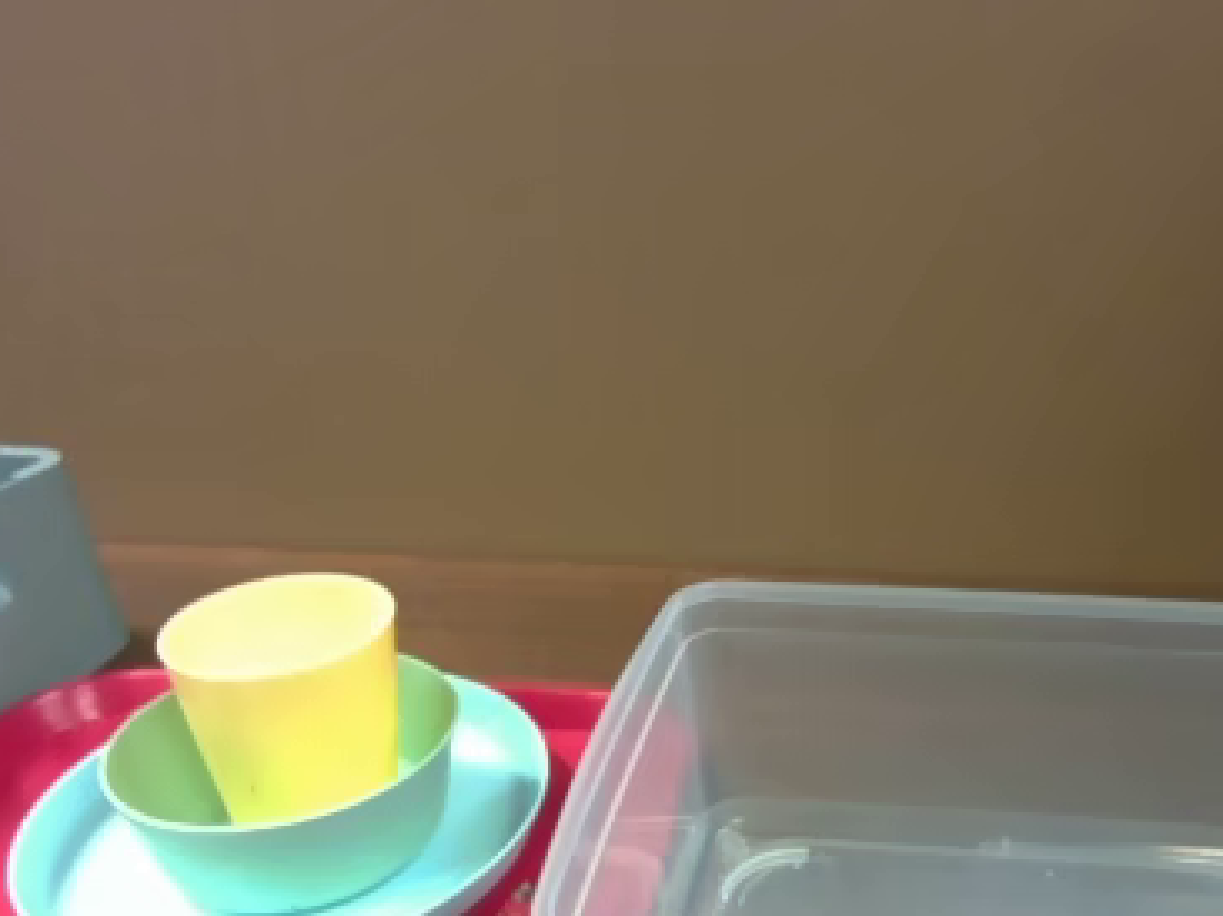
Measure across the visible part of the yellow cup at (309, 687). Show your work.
True size ≈ 6.7 cm
Edges: (190, 728), (396, 659)
Size in the image = √((396 - 190)² + (728 - 659)²) = 217 px
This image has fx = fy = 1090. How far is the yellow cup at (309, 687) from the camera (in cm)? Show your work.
Depth = focal length · true size / size in the image = 1090 · 6.7 / 217 = 33.7 cm
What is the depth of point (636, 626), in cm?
56.4
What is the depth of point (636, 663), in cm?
31.6
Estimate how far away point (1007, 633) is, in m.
0.355
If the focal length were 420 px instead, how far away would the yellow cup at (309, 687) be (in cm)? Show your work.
Depth = focal length · true size / size in the image = 420 · 6.7 / 217 = 13.0 cm
